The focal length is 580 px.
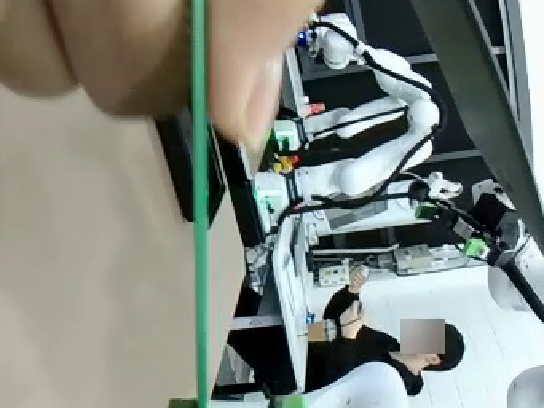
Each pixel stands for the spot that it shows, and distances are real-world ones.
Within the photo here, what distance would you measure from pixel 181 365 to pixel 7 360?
314 mm

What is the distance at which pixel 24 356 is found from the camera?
1.099 ft

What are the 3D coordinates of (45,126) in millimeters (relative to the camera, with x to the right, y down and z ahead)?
(-170, -62, 413)

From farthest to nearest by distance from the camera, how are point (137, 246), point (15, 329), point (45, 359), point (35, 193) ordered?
1. point (137, 246)
2. point (35, 193)
3. point (45, 359)
4. point (15, 329)

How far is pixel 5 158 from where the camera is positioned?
0.355 meters

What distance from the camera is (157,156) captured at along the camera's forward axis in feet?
2.141

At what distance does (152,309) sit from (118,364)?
3.91 inches

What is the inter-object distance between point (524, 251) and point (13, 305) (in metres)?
0.746

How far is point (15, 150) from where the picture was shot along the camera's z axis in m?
0.367

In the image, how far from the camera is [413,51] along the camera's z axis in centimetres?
435.1

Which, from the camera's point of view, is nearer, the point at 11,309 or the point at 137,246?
the point at 11,309

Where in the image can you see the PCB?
[201, 203]

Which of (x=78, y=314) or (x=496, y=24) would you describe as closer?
(x=78, y=314)

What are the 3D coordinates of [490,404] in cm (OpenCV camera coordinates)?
(133.7, 117.2, 317.7)

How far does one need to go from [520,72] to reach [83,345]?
3748 mm

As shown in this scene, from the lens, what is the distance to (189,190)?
70.1 cm

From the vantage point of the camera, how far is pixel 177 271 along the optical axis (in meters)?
0.657

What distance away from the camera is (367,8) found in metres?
4.303
